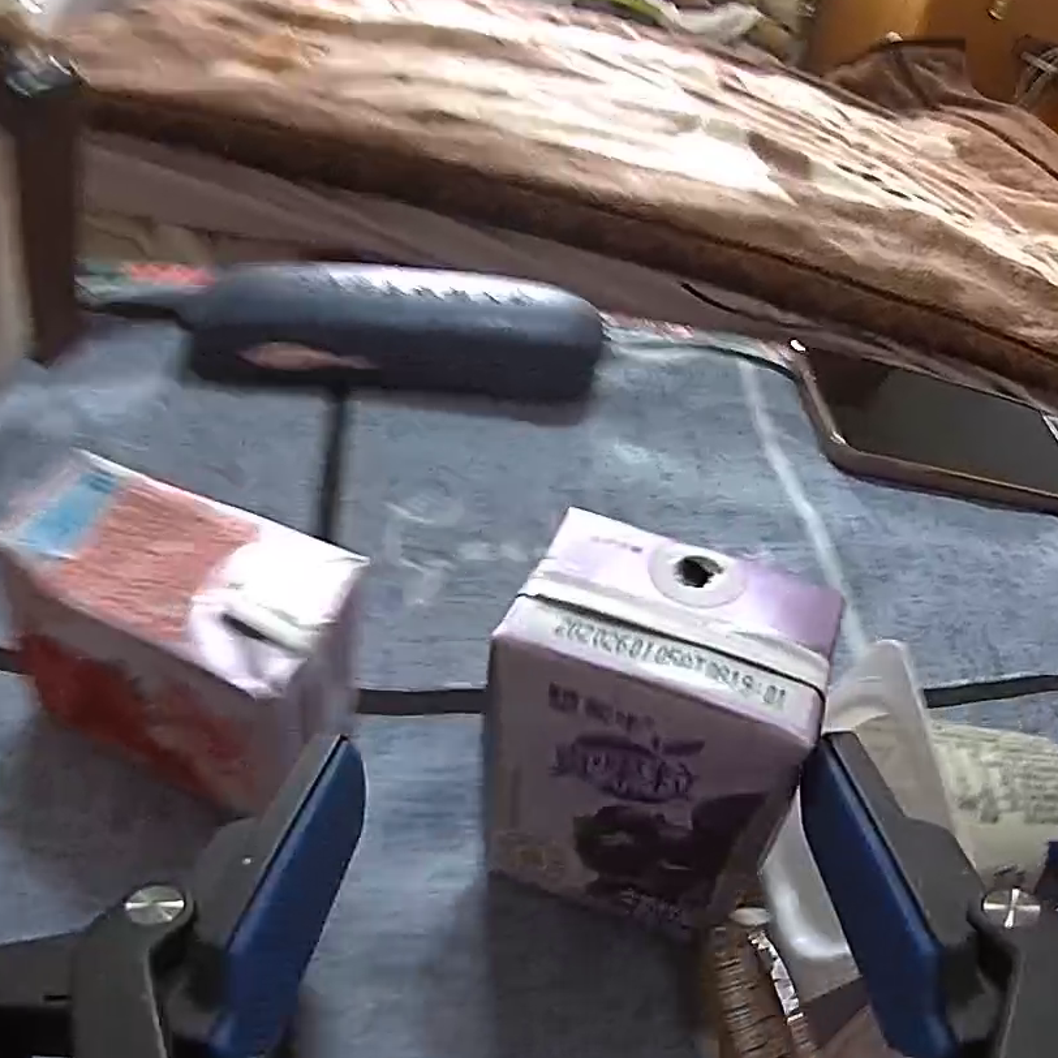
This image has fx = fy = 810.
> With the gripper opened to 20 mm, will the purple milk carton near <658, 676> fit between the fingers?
No
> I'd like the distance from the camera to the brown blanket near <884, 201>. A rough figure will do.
That's 880 mm.
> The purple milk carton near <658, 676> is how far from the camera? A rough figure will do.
Roughly 113 mm.
